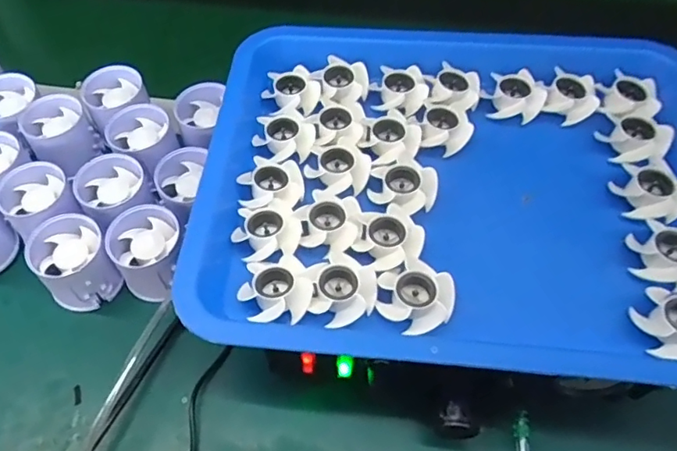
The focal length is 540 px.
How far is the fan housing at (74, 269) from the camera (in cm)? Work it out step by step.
Opposite edges: (42, 223), (99, 309)
True span ≈ 7.4 cm
Apparent span = √((99 - 42)² + (309 - 223)²) = 103 px
Distance = focal length × true span / apparent span = 540 × 7.4 / 103 = 38.8 cm
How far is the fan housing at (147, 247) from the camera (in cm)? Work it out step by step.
Opposite edges: (148, 204), (149, 302)
True span ≈ 7.2 cm
Apparent span = √((149 - 148)² + (302 - 204)²) = 98 px
Distance = focal length × true span / apparent span = 540 × 7.2 / 98 = 39.7 cm
